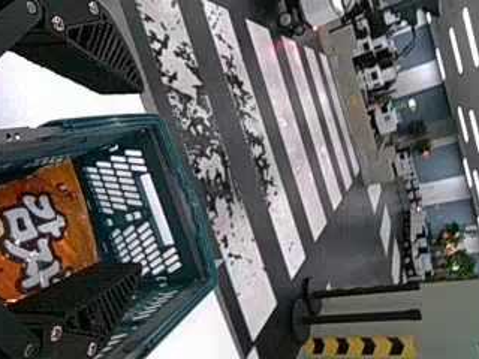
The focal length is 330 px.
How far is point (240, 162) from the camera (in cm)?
231.3
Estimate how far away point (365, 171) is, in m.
6.412
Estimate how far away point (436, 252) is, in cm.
935.1
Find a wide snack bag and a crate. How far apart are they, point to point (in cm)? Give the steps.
Wide snack bag: pixel (41, 247), depth ≈ 30.2 cm
Crate: pixel (120, 150), depth ≈ 38.0 cm
Offset in the image plane ≈ 10.6 cm
Depth offset = 38.0 - 30.2 = 7.8 cm
Total distance = sqrt(offset in the image plane^2 + depth offset^2) = sqrt(10.6^2 + 7.8^2) = 13.2 cm
